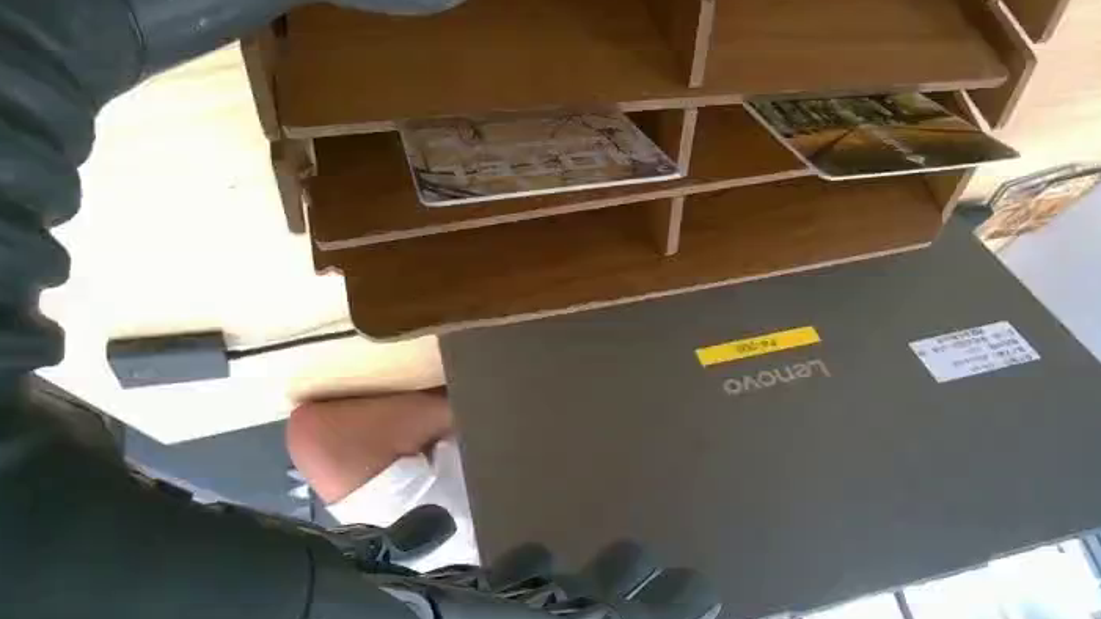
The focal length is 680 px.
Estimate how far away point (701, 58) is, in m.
0.167
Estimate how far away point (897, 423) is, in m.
0.361
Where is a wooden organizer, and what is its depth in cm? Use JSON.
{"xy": [651, 250], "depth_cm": 21.2}
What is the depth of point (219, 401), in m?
0.555
